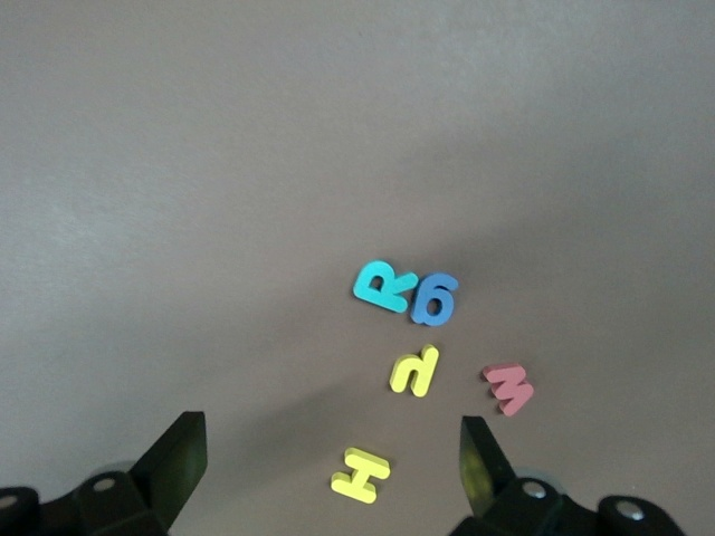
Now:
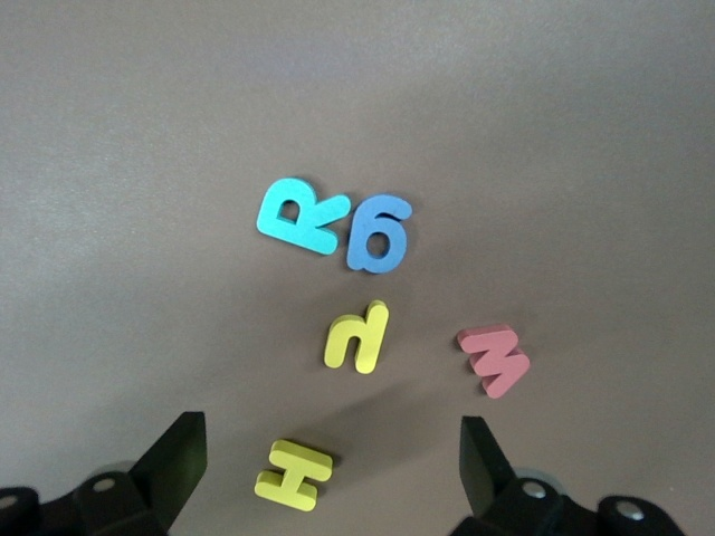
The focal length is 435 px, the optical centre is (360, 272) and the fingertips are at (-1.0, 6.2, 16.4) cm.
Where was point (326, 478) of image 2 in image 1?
[386, 477]
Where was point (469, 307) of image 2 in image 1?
[493, 351]
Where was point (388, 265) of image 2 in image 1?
[440, 320]
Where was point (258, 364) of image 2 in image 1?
[343, 389]
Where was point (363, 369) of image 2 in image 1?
[418, 393]
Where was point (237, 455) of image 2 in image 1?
[320, 457]
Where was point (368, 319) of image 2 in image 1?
[424, 358]
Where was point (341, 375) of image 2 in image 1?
[403, 398]
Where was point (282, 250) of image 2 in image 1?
[368, 309]
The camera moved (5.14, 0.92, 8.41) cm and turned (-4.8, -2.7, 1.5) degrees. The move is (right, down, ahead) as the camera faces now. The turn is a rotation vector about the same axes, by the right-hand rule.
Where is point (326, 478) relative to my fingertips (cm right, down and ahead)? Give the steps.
In image 1: (386, 477)
Lens distortion: small
Corrected for the turn = (386, 477) rotated by (4.8, 2.7, -1.5) degrees = (410, 434)
Parallax in x = 410 - 326 = 84 px
Pixels from centre = 410 - 360 = 50 px
Depth = (focal length · move right - pixels from centre · move ahead) / parallax = (435 · 5.14 - 50 · 8.41) / 84 = (2235.9 - 420.5) / 84 = 1815.4 / 84 = 21.6 cm
Right of the camera = (x - centre x) · depth / focal length = (326 - 360) · 21.6 / 435 = -1.7 cm
Down from the camera = (y - centre y) · depth / focal length = (478 - 272) · 21.6 / 435 = 10.2 cm
From the fingertips = (right, down, depth) - fingertips = (-1.7, 10.2, 21.6) - (-1.0, 6.2, 16.4) = (-0.7, 4.0, 5.2) cm
If I closed now, would that point be between the fingertips? no
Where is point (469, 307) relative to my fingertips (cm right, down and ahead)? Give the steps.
In image 1: (493, 351)
Lens distortion: small
Corrected for the turn = (493, 351) rotated by (4.8, 2.7, -1.5) degrees = (516, 311)
Parallax in x = 516 - 469 = 47 px
Pixels from centre = 516 - 360 = 156 px
Depth = (focal length · move right - pixels from centre · move ahead) / parallax = (435 · 5.14 - 156 · 8.41) / 47 = (2235.9 - 1311.96) / 47 = 923.94 / 47 = 19.7 cm
Right of the camera = (x - centre x) · depth / focal length = (469 - 360) · 19.7 / 435 = 4.9 cm
Down from the camera = (y - centre y) · depth / focal length = (307 - 272) · 19.7 / 435 = 1.6 cm
From the fingertips = (right, down, depth) - fingertips = (4.9, 1.6, 19.7) - (-1.0, 6.2, 16.4) = (5.9, -4.6, 3.3) cm
If I closed now, would that point be between the fingertips? no
